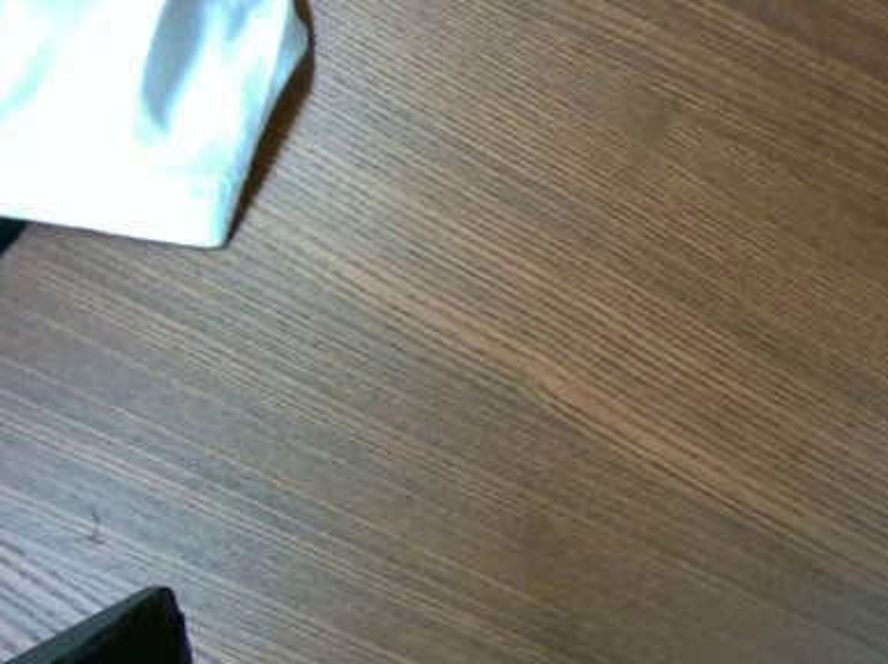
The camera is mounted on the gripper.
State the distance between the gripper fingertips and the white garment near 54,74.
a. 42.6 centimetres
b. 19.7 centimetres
b. 19.7 centimetres
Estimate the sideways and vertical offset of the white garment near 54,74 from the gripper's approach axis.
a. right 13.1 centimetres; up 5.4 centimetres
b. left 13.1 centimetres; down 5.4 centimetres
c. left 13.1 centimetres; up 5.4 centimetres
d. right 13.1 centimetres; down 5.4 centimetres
c. left 13.1 centimetres; up 5.4 centimetres
